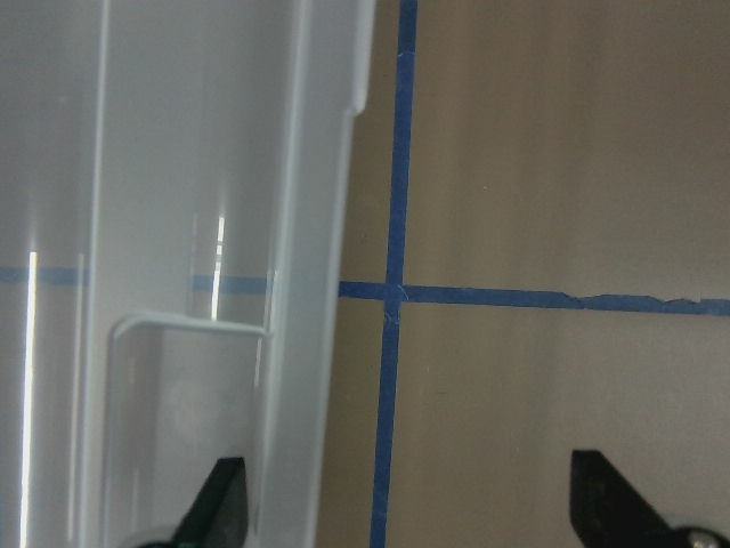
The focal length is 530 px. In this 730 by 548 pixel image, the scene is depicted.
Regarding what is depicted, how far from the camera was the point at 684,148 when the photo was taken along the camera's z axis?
0.31 meters

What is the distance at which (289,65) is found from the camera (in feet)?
0.96

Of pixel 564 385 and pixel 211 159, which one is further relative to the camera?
pixel 564 385

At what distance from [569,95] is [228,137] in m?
0.20

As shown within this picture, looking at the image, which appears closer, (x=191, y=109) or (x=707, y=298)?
(x=191, y=109)

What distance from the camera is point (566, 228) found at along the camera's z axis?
1.018 ft

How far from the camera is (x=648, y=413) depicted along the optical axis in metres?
0.33

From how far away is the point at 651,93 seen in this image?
301mm

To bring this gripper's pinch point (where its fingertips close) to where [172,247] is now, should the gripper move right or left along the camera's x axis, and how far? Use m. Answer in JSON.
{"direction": "left", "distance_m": 0.124}

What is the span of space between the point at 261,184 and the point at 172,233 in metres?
0.06

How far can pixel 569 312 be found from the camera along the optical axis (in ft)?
1.04

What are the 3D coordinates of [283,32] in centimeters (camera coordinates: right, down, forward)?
(-4.6, -13.4, 29.1)

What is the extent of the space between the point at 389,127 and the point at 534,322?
0.469ft

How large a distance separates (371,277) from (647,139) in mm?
178

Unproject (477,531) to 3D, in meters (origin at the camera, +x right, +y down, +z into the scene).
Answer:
(0.070, 0.161, 0.333)

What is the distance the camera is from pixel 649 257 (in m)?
0.31

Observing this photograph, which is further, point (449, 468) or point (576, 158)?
point (449, 468)

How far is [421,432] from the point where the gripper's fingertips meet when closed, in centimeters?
16.9

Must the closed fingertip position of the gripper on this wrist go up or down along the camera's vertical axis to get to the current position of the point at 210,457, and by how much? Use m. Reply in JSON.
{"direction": "down", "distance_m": 0.046}

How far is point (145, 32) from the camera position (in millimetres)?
289

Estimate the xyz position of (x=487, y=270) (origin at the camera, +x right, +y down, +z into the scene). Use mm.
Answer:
(71, -3, 312)

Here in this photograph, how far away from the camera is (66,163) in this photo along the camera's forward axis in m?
0.30

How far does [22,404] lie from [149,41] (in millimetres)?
224

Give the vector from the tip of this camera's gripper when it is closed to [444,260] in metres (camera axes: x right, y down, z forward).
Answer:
(0.033, -0.066, 0.151)

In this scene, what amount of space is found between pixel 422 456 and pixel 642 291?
0.17 metres
